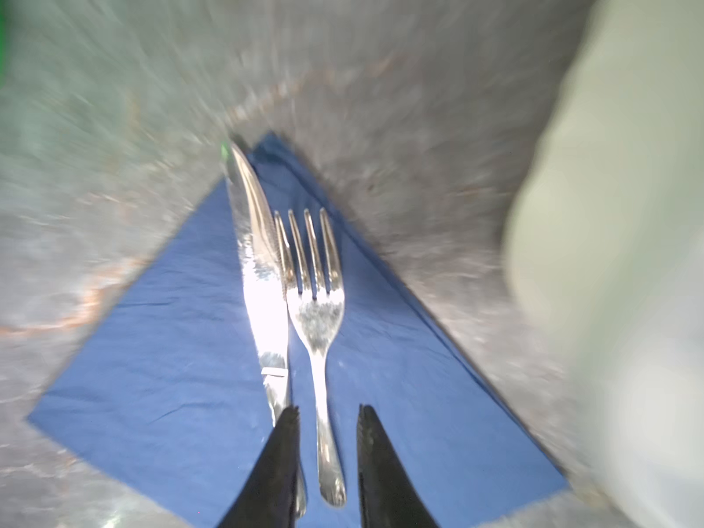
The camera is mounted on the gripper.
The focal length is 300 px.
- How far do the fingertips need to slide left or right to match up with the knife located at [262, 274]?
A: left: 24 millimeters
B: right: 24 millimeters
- A
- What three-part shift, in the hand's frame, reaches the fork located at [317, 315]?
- left: 3 millimeters / up: 13 millimeters / forward: 36 millimeters
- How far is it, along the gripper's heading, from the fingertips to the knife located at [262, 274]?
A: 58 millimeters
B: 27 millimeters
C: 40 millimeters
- C
